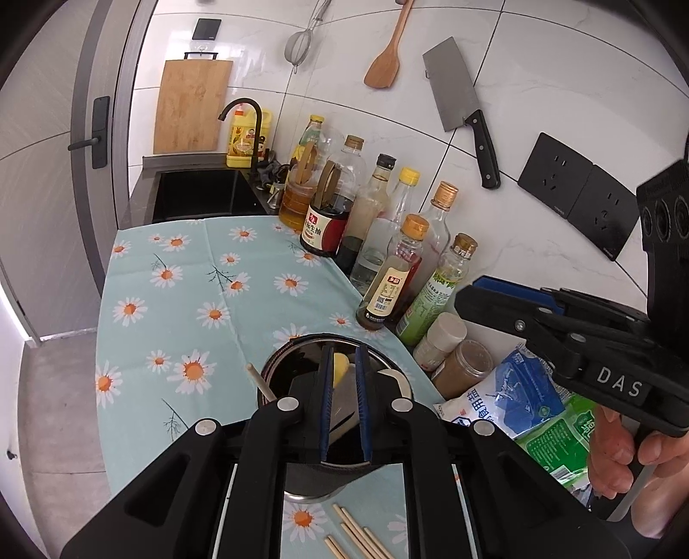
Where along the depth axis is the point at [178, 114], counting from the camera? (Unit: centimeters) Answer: About 64.3 centimeters from the camera.
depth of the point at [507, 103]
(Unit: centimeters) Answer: Estimated at 26.4 centimeters.
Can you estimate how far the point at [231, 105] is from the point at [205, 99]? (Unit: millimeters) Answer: My estimate is 198 millimeters.
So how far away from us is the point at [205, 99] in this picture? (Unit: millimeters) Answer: I'd say 664 millimeters.
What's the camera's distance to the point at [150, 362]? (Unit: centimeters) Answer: Approximately 27.1 centimeters.
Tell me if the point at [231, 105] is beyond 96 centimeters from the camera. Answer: Nope
